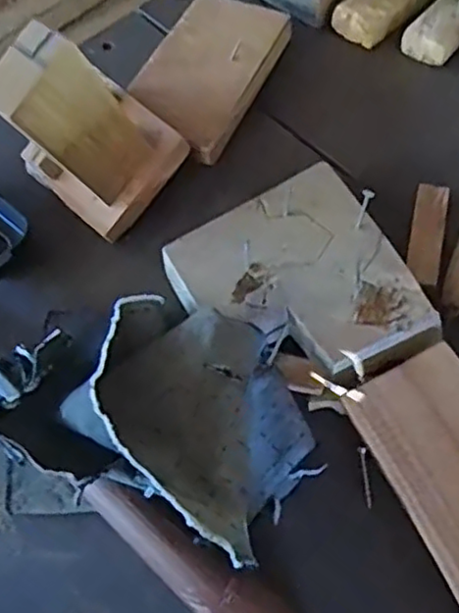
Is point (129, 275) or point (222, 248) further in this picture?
point (129, 275)

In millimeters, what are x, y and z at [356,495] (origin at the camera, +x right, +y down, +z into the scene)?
(61, 90, 302)

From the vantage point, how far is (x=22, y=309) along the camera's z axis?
36.4cm

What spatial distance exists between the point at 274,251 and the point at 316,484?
4.71 inches

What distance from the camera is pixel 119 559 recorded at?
29.9 cm

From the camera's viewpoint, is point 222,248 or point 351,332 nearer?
point 351,332

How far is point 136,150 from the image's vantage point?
0.366m

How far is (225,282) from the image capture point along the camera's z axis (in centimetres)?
33.1

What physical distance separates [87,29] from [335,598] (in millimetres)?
1224

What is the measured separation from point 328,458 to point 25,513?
149mm

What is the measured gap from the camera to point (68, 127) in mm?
317

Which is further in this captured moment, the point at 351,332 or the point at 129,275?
the point at 129,275

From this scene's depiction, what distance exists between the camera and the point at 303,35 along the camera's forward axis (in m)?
0.457

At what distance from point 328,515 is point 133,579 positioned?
3.77 inches

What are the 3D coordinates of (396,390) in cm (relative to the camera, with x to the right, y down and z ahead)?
(7.8, 3.9, 29.7)

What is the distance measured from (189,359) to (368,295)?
9.4 cm

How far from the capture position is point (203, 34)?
43.0 centimetres

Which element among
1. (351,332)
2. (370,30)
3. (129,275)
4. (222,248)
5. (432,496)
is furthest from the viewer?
(370,30)

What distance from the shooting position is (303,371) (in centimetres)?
32.7

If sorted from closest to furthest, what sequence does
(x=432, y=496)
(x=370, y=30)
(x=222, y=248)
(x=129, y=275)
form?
(x=432, y=496) → (x=222, y=248) → (x=129, y=275) → (x=370, y=30)

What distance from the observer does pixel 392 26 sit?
0.441 metres

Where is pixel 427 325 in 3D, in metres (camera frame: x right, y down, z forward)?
(0.095, 0.009, 0.309)

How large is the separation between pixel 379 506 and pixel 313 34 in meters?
0.320
